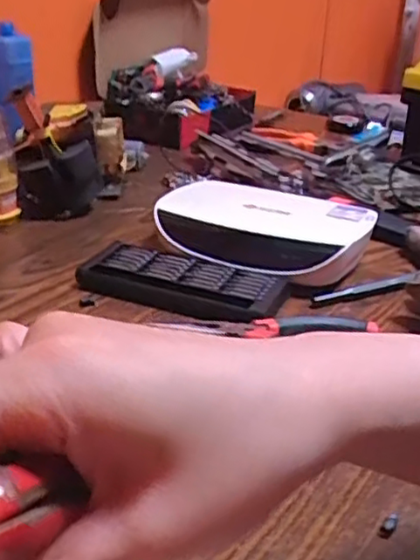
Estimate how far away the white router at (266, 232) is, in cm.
58.3
